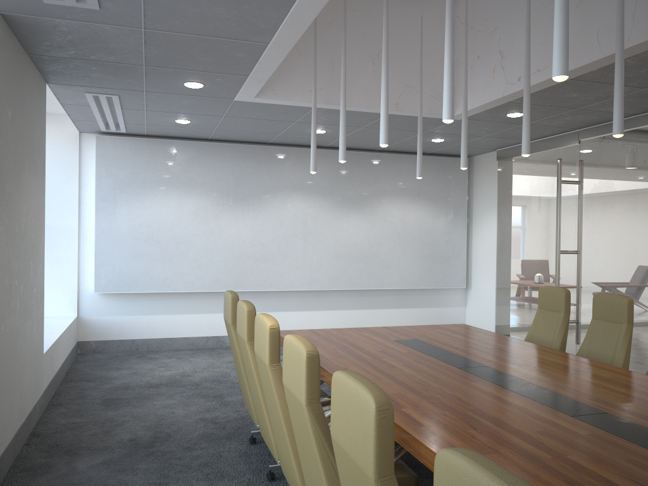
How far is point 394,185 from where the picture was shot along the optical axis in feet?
33.7

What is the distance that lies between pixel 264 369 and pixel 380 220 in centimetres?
697

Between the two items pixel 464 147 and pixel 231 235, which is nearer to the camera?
pixel 464 147

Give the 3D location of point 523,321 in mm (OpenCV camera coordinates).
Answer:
(3283, 1289, 9257)

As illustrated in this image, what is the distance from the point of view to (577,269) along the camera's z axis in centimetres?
810

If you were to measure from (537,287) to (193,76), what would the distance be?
20.4ft

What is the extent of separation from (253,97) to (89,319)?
482 cm

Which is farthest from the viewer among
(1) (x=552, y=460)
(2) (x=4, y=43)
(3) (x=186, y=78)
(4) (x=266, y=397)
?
(3) (x=186, y=78)

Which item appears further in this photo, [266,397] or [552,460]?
[266,397]

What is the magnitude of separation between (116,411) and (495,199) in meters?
7.17

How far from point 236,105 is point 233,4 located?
3.03 metres

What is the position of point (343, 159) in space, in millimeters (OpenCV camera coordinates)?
(191, -798, 5379)

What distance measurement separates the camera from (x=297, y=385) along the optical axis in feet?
8.59

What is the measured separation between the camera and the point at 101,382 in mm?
7186

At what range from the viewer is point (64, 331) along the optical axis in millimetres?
7534

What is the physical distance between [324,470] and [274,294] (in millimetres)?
7381

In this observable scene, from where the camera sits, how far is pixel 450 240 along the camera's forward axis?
34.8 feet

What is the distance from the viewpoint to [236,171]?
9.39 metres

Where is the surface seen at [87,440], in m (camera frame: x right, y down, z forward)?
(-2.17, 1.82, 5.15)

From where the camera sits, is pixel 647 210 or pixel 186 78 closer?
pixel 186 78

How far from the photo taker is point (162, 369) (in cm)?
791

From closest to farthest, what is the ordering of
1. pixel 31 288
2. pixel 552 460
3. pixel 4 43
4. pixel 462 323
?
1. pixel 552 460
2. pixel 4 43
3. pixel 31 288
4. pixel 462 323

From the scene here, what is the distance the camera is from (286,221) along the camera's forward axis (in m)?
9.66
